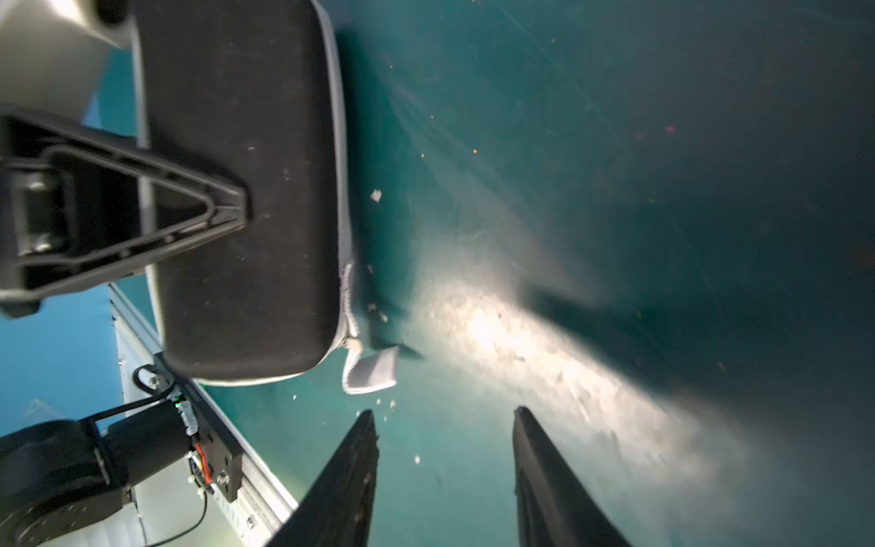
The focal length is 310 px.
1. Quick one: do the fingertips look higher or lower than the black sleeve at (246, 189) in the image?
Lower.
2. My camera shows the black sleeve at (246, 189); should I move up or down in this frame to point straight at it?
Up.
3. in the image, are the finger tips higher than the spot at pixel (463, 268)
No.
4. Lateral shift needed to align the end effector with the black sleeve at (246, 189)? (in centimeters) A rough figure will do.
Left 8 centimetres.
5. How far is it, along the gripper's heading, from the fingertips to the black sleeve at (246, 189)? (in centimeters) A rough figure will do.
7 centimetres.
